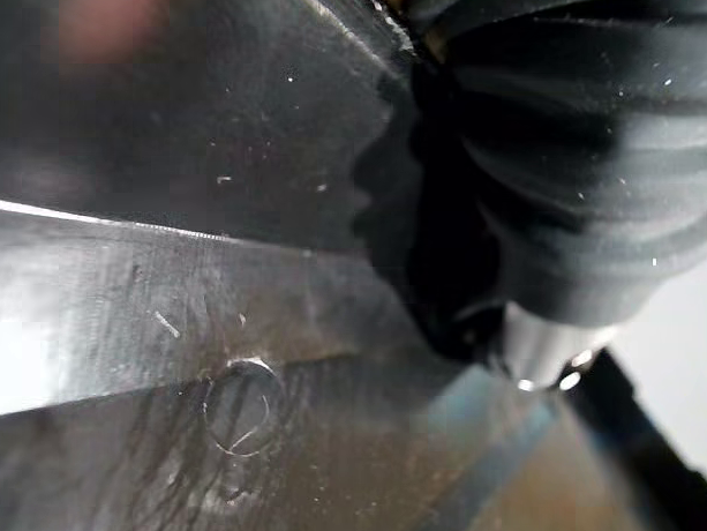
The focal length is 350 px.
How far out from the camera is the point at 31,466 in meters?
0.044

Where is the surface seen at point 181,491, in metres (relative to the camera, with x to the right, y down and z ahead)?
(-0.027, 0.035, 0.055)

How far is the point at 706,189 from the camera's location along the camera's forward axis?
0.057 m

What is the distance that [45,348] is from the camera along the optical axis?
0.175 ft

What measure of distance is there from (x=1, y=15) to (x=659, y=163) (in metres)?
0.098

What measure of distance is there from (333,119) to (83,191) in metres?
0.059

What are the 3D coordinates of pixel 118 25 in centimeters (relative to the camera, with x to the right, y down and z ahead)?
(-3.3, -3.4, 5.2)

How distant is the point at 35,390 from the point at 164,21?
0.056m

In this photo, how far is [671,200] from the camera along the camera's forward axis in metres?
0.059

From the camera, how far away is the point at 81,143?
5.9 cm

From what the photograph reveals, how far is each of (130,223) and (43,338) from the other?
0.92 inches

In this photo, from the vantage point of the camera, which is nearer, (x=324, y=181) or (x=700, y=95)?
(x=700, y=95)

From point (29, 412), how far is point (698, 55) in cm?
10.9

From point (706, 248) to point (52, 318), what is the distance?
119mm

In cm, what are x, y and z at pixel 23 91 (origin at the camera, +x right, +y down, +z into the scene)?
(-4.7, -2.4, 5.1)

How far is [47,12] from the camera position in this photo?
0.048 m

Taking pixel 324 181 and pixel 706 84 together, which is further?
pixel 324 181

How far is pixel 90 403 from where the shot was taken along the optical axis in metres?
0.053

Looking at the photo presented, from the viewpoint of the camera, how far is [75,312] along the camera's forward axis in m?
0.058

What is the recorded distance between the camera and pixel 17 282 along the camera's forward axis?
0.171 ft
